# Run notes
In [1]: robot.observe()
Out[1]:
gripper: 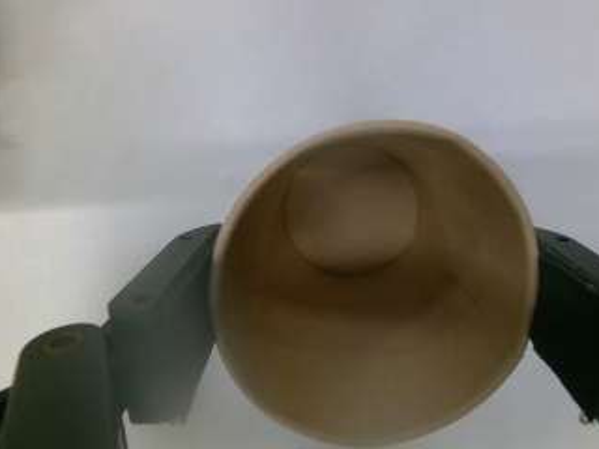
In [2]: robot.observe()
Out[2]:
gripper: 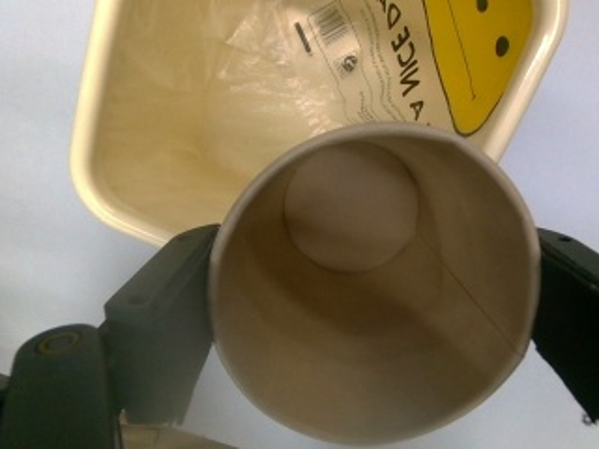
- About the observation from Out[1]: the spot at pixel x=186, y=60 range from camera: 191mm
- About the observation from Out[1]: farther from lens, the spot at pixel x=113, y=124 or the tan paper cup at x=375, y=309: the spot at pixel x=113, y=124
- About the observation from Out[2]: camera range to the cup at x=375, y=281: 147mm
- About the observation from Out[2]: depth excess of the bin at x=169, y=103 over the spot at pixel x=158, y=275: 153mm
